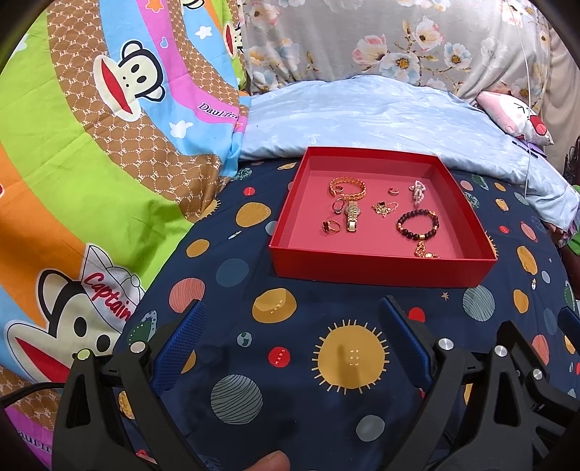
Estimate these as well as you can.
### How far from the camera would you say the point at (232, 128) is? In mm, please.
451 millimetres.

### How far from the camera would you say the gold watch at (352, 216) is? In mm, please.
284 millimetres.

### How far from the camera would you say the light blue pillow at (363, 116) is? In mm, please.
532 millimetres.

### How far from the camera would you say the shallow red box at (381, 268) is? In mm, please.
195 millimetres.

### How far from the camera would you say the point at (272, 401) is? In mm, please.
148 millimetres.

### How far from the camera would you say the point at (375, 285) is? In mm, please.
217 millimetres.

